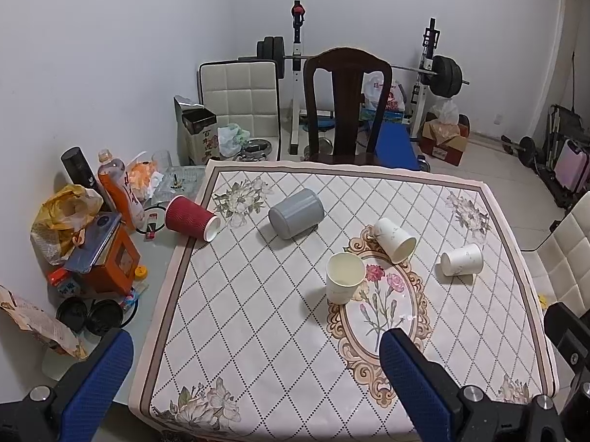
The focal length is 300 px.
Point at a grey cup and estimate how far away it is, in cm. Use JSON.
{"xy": [296, 212], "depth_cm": 62.5}
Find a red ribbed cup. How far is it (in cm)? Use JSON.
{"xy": [192, 219], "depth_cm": 64.7}
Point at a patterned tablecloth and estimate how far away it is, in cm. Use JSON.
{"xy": [253, 350], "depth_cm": 51.4}
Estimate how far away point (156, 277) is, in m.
0.638
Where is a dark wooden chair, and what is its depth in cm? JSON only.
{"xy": [345, 102], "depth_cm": 123.6}
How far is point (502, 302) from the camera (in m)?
0.505
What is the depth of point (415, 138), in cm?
208.5
